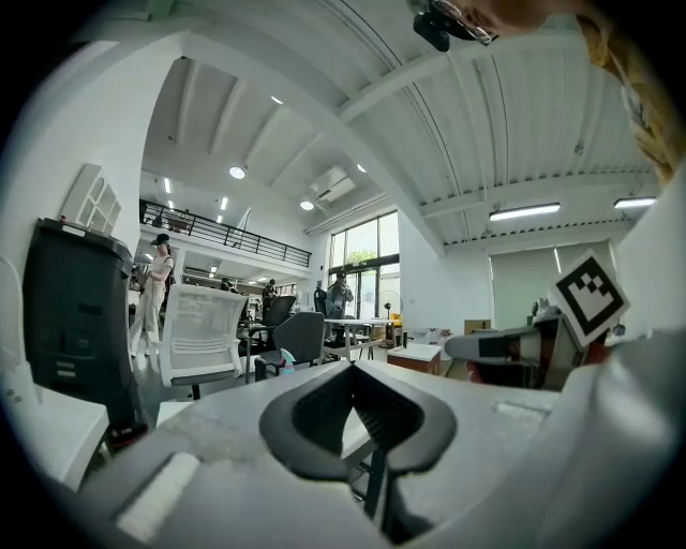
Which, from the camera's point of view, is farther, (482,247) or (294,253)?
(294,253)

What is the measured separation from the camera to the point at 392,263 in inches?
186.08

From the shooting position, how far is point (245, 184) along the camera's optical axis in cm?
506.2

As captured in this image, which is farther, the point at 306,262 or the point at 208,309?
the point at 306,262

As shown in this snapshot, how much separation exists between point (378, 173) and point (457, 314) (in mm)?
3462

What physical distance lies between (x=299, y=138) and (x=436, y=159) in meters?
4.271

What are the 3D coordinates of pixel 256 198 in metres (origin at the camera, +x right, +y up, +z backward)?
(-3.447, 3.034, -5.457)

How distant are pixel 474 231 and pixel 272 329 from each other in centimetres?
401.3

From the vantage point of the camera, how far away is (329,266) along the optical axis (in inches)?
249.99

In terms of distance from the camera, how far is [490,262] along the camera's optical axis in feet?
9.838

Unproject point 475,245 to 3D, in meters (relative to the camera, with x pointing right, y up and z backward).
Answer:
(3.079, 0.762, -3.209)

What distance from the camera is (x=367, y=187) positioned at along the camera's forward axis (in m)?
5.170

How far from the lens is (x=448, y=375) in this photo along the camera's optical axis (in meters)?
2.064

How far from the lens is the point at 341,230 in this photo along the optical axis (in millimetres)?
6360

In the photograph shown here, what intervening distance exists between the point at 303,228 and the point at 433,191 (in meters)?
5.876

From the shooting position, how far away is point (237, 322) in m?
0.892

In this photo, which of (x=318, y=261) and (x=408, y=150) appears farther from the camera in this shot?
(x=318, y=261)
